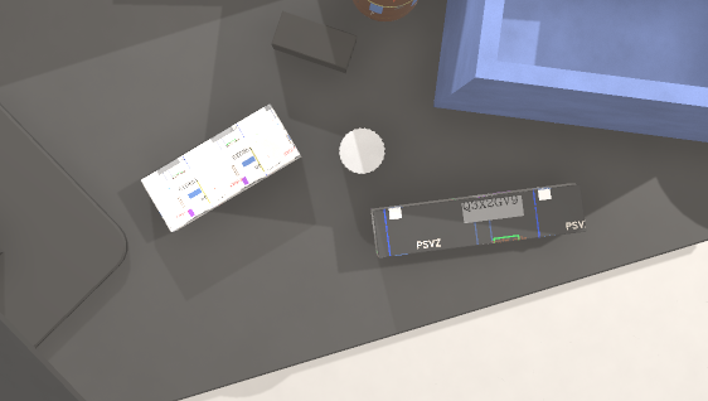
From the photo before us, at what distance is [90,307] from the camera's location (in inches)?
29.04

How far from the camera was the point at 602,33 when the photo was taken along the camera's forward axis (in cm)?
73.9

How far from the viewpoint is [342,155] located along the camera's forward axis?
2.329 ft

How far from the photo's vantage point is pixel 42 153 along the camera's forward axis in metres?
0.722

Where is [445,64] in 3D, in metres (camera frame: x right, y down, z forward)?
(0.078, -0.117, 0.690)

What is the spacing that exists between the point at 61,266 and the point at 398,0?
0.385 metres

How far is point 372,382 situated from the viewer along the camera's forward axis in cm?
161.6

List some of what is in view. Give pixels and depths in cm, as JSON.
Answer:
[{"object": "box", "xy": [478, 220], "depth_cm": 70.4}]

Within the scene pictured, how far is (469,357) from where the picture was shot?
1.620m

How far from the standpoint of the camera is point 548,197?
70.5cm

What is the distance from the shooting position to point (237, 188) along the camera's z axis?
0.710 metres

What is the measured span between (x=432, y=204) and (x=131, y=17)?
326 millimetres

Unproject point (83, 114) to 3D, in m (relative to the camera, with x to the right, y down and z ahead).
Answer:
(-0.251, -0.080, 0.732)

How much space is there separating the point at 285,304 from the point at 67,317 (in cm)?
20.2
